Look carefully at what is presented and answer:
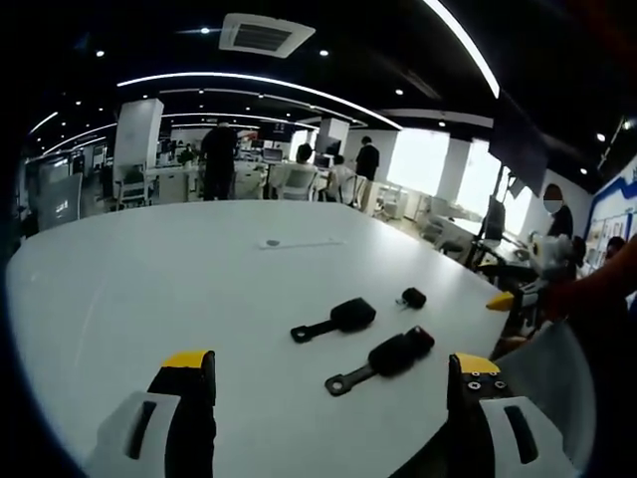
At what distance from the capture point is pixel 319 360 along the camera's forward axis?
29.0cm

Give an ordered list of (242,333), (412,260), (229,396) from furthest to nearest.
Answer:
(412,260)
(242,333)
(229,396)

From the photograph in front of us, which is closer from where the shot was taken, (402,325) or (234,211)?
(402,325)

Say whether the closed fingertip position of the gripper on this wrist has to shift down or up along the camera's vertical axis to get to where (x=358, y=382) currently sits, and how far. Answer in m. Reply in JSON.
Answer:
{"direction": "down", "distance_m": 0.127}

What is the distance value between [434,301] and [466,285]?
228 millimetres

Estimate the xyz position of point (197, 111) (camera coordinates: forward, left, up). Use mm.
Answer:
(4110, 3793, 4098)

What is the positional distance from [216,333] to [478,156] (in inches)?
184.85

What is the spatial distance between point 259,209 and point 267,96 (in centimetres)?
481.1

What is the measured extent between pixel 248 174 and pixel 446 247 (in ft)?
9.467

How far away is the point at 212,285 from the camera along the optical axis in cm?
39.2

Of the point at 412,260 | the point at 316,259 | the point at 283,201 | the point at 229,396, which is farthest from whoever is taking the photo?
the point at 283,201

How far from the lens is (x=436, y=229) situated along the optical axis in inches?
85.57

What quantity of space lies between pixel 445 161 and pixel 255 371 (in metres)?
4.834

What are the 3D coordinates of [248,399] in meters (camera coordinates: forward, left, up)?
(0.205, 0.103, -0.184)

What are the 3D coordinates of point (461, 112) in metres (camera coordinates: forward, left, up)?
(2.637, -2.396, 2.590)

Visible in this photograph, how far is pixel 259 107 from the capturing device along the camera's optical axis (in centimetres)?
492.1

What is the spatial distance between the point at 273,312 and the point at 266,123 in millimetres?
3551

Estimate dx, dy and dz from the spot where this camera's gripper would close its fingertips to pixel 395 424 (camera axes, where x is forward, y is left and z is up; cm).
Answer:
(8.5, -8.3, -16.6)

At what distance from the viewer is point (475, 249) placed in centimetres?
93.8

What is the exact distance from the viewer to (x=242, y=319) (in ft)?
1.094

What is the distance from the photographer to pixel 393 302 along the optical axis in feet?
1.523

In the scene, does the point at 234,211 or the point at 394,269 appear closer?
the point at 394,269

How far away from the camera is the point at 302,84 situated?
3.451 meters

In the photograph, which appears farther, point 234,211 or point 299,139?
point 299,139

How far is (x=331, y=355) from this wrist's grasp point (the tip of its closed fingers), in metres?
0.212

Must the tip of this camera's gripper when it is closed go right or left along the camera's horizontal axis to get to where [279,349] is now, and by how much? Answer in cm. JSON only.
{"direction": "left", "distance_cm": 8.1}

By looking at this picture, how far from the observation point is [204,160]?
91.69 inches
